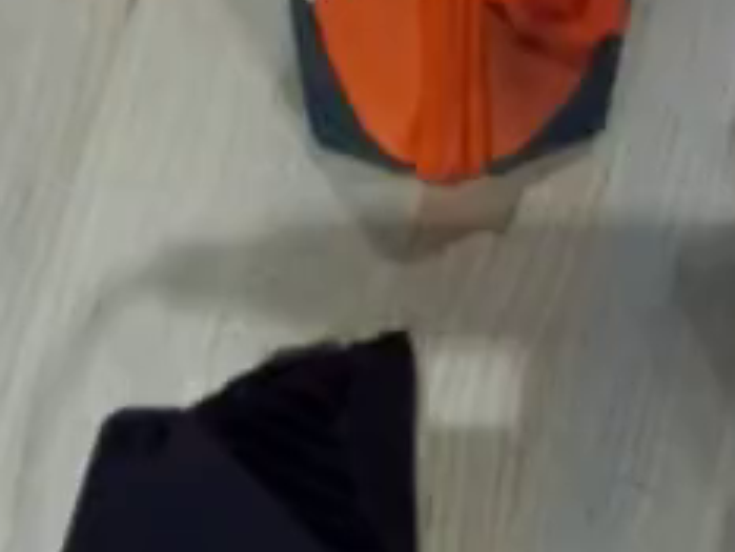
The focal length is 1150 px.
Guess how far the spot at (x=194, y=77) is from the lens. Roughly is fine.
12 inches
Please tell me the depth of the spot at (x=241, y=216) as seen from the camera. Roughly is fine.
12 inches
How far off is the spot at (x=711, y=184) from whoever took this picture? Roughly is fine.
12 inches
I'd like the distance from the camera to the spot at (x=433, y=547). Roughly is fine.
12 inches
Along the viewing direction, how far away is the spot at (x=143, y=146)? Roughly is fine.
12 inches
